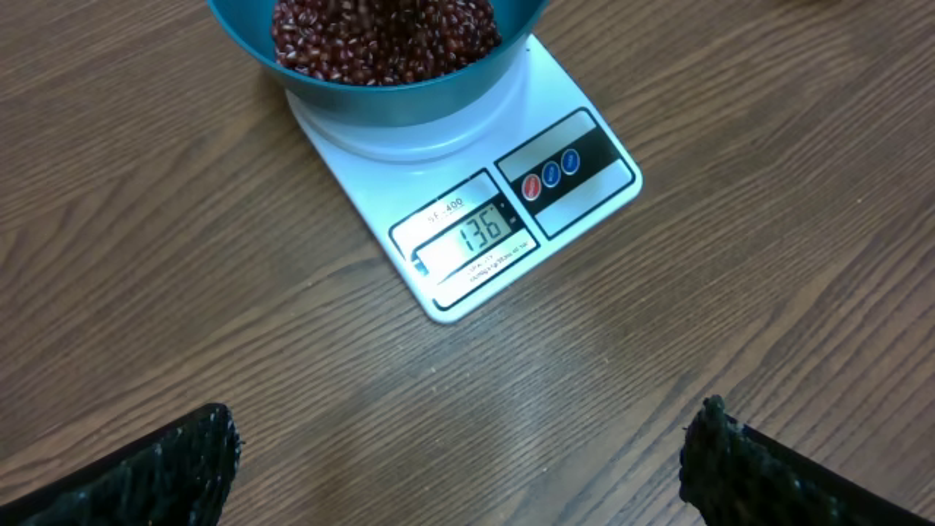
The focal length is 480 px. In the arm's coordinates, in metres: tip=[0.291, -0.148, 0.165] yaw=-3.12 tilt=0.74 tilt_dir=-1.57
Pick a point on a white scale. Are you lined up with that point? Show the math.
White scale: at (478, 187)
Where the gripper would land, going straight down: (461, 412)
Gap right in the picture ≈ 0.008 m
Gap up in the picture ≈ 0.123 m
Picture right, in the arm's axes = (cos(yaw), sin(yaw)) = (cos(-3.12), sin(-3.12)) = (-1.000, -0.022)
Picture up, in the arm's axes = (-sin(yaw), cos(yaw)) = (0.022, -1.000)
Move = gap right × picture right + gap up × picture up = 0.008 × (-1.000, -0.022) + 0.123 × (0.022, -1.000) = (-0.005, -0.123) m
New position = tip + move = (0.291, -0.148) + (-0.005, -0.123) = (0.286, -0.271) m
Distance to move = √((-0.005)² + (-0.123)²) = 0.123 m
Lined up (within 0.02 m)? 0.123 ≥ 0.02, so no
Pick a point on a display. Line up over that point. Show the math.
Display: at (475, 234)
Where the gripper would land, going straight down: (461, 412)
Gap right in the picture ≈ 0.006 m
Gap up in the picture ≈ 0.096 m
Picture right, in the arm's axes = (cos(yaw), sin(yaw)) = (cos(-3.12), sin(-3.12)) = (-1.000, -0.022)
Picture up, in the arm's axes = (-sin(yaw), cos(yaw)) = (0.022, -1.000)
Move = gap right × picture right + gap up × picture up = 0.006 × (-1.000, -0.022) + 0.096 × (0.022, -1.000) = (-0.004, -0.096) m
New position = tip + move = (0.291, -0.148) + (-0.004, -0.096) = (0.287, -0.244) m
Distance to move = √((-0.004)² + (-0.096)²) = 0.096 m
Lined up already (within 0.02 m)? 0.096 ≥ 0.02, so no
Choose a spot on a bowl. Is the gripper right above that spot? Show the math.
Bowl: at (406, 104)
Where the gripper would land, going straight down: (461, 412)
Gap right in the picture ≈ -0.027 m
Gap up in the picture ≈ 0.134 m
Picture right, in the arm's axes = (cos(yaw), sin(yaw)) = (cos(-3.12), sin(-3.12)) = (-1.000, -0.022)
Picture up, in the arm's axes = (-sin(yaw), cos(yaw)) = (0.022, -1.000)
Move = gap right × picture right + gap up × picture up = -0.027 × (-1.000, -0.022) + 0.134 × (0.022, -1.000) = (0.030, -0.133) m
New position = tip + move = (0.291, -0.148) + (0.030, -0.133) = (0.321, -0.281) m
Distance to move = √(0.030² + (-0.133)²) = 0.136 m
Lined up (within 0.02 m)? 0.136 ≥ 0.02, so no
